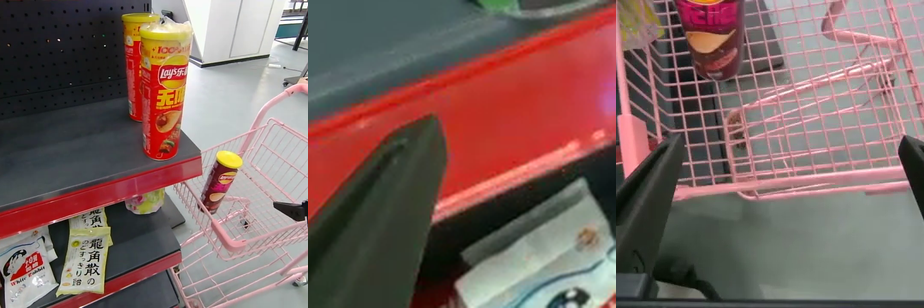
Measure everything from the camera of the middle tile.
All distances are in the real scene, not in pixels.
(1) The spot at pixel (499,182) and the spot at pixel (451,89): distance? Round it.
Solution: 3cm.
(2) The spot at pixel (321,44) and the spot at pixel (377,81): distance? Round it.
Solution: 3cm.
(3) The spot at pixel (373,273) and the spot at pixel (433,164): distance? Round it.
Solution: 3cm.
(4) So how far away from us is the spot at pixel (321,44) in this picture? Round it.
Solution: 23cm.
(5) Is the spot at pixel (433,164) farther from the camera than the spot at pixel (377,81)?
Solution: No.
